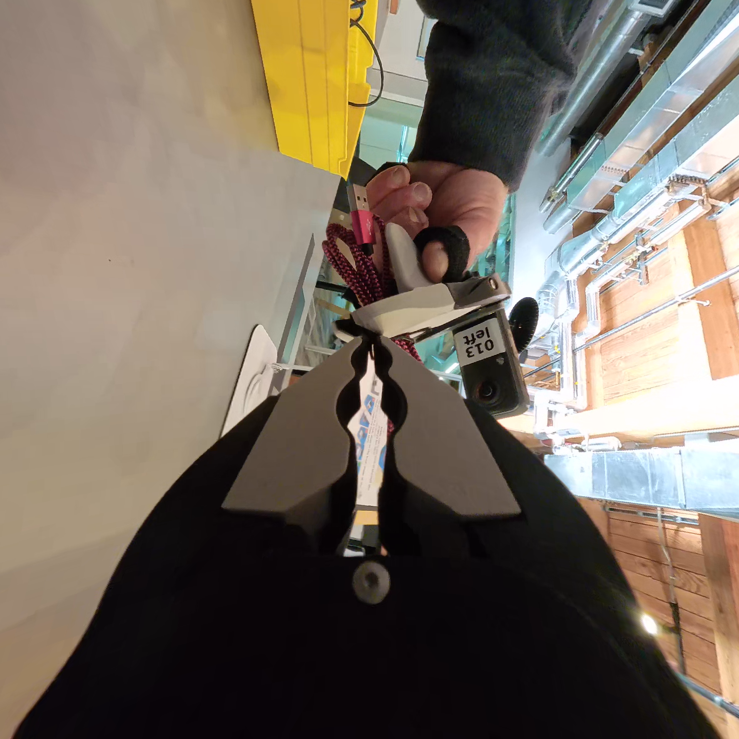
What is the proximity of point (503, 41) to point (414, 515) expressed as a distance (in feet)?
0.870

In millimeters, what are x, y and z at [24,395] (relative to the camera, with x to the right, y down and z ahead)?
(-190, 14, 171)

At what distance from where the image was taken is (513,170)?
0.224 metres

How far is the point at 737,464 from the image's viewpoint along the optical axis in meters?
1.405

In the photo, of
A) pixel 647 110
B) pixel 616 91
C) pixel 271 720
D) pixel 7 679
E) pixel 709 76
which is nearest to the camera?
pixel 271 720

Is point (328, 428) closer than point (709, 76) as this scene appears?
Yes

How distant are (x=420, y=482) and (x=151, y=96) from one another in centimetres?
30.5

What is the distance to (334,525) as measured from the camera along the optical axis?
7.6 centimetres

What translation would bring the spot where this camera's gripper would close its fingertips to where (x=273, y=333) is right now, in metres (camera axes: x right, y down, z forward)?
(-0.189, -0.055, 0.458)

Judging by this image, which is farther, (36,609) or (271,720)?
(36,609)

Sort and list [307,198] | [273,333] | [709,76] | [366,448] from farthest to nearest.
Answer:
[709,76], [307,198], [273,333], [366,448]

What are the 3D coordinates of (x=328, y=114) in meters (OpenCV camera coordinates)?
(-0.051, -0.316, 0.383)

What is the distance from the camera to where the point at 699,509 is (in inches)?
59.28

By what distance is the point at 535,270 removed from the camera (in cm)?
371.6

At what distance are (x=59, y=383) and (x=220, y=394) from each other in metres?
0.235

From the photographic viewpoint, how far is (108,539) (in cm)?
26.0

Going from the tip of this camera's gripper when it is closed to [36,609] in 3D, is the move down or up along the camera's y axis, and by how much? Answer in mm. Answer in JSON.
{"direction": "down", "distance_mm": 173}

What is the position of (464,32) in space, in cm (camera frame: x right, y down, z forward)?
(5.8, -20.6, 18.9)

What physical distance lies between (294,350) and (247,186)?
1.583ft

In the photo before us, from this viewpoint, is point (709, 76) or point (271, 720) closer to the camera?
point (271, 720)

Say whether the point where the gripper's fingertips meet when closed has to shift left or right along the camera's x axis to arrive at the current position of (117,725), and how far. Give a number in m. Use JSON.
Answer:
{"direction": "left", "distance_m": 0.030}

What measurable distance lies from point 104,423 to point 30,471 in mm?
52

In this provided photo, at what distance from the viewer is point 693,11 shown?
8.985ft

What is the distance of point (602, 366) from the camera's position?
3432mm

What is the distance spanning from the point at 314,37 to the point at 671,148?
132.30 inches

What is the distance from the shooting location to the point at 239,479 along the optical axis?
7.0 cm

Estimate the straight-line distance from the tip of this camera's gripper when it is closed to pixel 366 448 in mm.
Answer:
422
